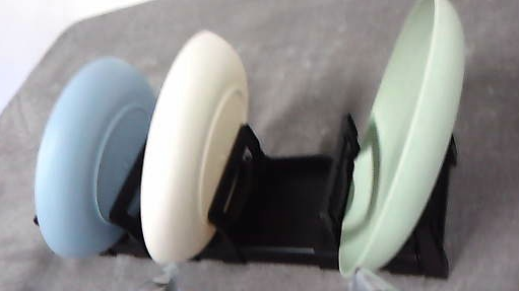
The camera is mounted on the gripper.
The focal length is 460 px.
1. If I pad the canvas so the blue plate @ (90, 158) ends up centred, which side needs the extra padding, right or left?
Left.
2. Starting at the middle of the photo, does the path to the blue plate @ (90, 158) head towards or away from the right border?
Away from.
